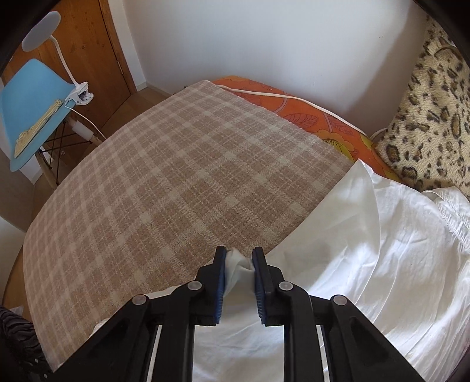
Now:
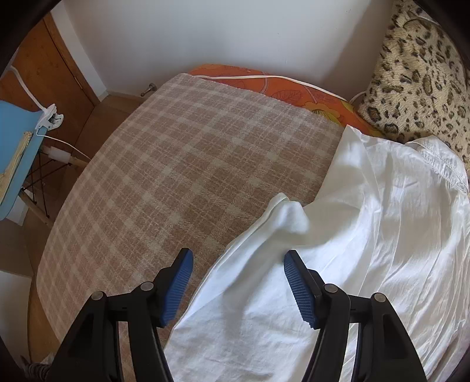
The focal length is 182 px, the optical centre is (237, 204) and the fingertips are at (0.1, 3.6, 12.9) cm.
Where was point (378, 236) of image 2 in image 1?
[359, 296]
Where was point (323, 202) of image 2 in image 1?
[298, 243]
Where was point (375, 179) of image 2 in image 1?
[379, 227]
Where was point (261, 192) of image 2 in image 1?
[235, 214]
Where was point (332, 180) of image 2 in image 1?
[319, 218]
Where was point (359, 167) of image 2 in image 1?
[357, 209]
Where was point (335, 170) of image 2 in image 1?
[325, 206]
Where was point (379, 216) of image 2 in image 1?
[370, 271]
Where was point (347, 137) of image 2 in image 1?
[353, 172]
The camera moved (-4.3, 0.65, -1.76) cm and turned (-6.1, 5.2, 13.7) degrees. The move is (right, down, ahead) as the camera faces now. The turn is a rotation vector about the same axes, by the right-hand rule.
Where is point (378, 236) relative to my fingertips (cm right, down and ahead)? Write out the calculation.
Match in image 1: (359, 296)
Lens distortion: too large to triangulate
Estimated depth ≈ 14.8 cm
Right of the camera ≈ 15.0 cm
Down from the camera ≈ 3.4 cm
From the fingertips = (right, down, depth) - fingertips = (15.0, 3.4, 14.8) - (0.1, 3.6, 12.9) = (14.9, -0.2, 1.9) cm
Between the fingers? no
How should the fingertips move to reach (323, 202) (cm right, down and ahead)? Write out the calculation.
Match in image 1: (298, 243)
Lens distortion: too large to triangulate
Estimated depth ≈ 15.1 cm
Right of the camera ≈ 7.8 cm
Down from the camera ≈ -0.1 cm
From the fingertips = (right, down, depth) - fingertips = (7.8, -0.1, 15.1) - (0.1, 3.6, 12.9) = (7.7, -3.7, 2.2) cm
Between the fingers? no
